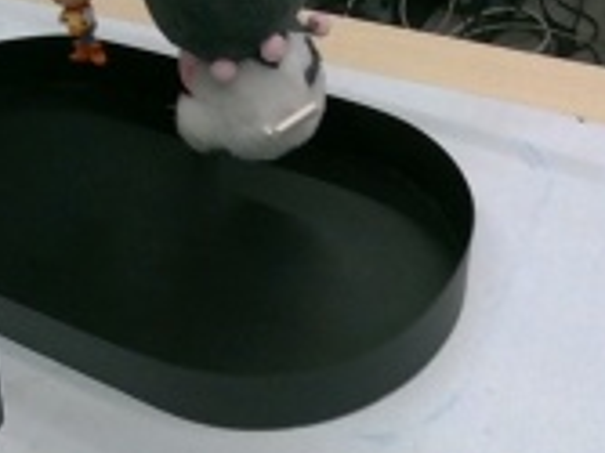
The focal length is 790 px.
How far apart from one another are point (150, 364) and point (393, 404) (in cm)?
8.2

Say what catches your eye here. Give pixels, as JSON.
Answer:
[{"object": "tray", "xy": [237, 371]}]

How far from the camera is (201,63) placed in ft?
0.976

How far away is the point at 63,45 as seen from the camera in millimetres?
404

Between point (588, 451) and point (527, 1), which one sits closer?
point (588, 451)

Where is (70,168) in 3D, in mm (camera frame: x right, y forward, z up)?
(-109, 368, 27)

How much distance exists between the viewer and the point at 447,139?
1.218 ft

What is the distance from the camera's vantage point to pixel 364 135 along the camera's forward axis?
34.7 cm

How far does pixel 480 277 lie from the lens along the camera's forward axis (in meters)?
0.306

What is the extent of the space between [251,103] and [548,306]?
0.134 meters

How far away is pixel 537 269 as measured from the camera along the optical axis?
12.09 inches

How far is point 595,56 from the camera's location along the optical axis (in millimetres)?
1624

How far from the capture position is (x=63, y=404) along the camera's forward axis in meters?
0.270

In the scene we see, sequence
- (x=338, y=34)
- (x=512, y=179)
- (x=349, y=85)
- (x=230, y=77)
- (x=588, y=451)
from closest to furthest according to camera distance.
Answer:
(x=588, y=451)
(x=230, y=77)
(x=512, y=179)
(x=349, y=85)
(x=338, y=34)

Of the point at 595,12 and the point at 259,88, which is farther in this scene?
the point at 595,12

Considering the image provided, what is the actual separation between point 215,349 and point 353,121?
122 mm

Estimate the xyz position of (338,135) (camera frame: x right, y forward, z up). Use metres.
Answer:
(0.016, 0.355, 0.040)

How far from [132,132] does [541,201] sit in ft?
0.637
